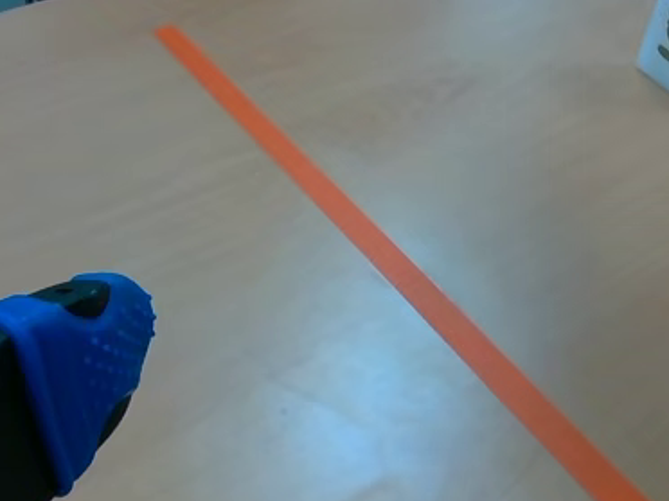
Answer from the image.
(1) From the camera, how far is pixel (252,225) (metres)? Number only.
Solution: 0.413
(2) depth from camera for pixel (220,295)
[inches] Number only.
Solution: 15.0
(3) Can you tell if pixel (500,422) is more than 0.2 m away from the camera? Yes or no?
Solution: Yes.
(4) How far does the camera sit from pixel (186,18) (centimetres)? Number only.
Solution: 54.8
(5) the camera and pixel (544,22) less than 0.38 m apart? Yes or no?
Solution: No.
